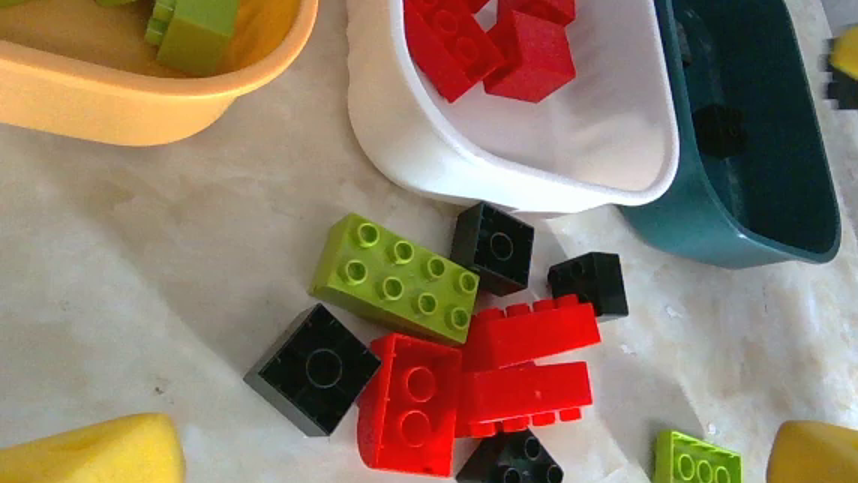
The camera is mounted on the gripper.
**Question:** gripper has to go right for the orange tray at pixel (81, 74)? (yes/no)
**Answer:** no

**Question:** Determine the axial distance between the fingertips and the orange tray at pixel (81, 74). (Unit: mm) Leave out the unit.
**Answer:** 73

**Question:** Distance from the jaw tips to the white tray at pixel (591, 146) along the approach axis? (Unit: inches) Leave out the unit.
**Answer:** 9.8

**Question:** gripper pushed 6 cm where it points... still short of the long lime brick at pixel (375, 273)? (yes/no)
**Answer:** yes

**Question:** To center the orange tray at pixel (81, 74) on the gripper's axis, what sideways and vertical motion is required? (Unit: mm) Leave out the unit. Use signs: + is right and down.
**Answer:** (-95, -45)

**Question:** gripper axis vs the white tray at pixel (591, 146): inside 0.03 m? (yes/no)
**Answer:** no

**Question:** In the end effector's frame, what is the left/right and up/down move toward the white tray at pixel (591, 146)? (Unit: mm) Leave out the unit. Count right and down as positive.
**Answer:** (65, 29)

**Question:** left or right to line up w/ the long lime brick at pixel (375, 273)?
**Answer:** left

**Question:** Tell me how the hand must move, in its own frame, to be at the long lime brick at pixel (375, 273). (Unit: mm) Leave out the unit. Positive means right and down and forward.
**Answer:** (-38, 41, 127)

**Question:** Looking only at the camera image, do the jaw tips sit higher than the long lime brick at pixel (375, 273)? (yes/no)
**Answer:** no

